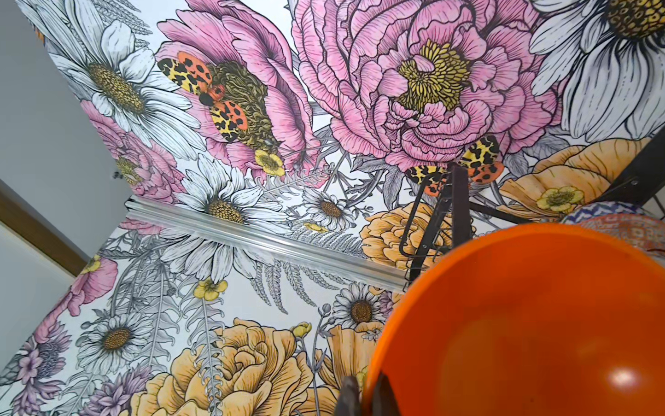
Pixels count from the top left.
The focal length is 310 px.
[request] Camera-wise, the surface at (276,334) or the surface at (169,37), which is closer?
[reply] surface at (169,37)
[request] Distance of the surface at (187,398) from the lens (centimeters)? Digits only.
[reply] 62.5
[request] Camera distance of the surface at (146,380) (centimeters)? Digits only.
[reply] 64.1
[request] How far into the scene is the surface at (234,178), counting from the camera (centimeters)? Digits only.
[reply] 68.9
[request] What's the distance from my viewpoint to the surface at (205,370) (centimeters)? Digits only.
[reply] 65.3
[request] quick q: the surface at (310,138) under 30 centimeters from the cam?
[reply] no
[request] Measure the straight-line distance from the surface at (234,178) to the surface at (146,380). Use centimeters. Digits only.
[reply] 40.1
